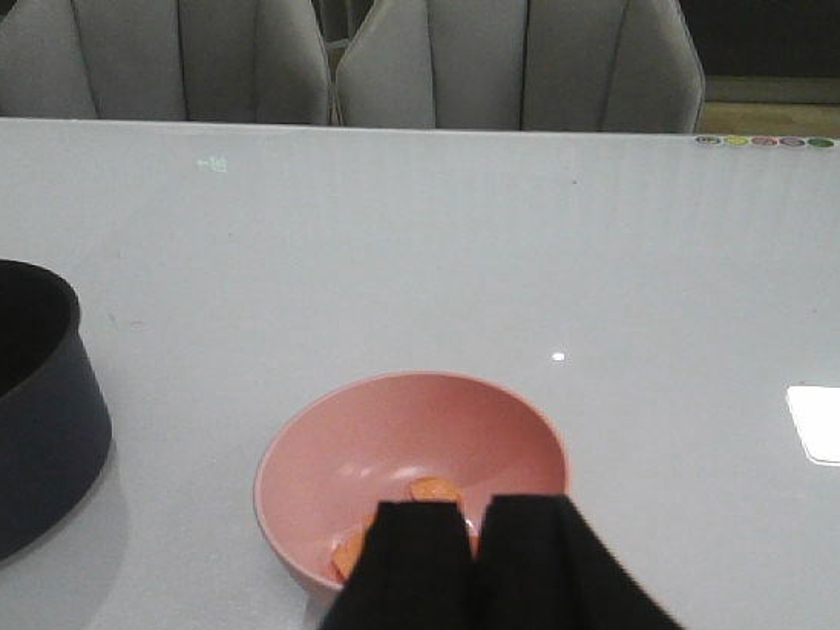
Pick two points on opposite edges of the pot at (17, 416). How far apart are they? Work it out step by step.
True span ≈ 14.3 cm
Edges: (41, 269), (41, 535)
Span in pixels = 535 - 269 = 266 px
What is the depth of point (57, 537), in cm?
37.7
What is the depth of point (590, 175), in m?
0.715
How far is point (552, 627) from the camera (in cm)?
8.8
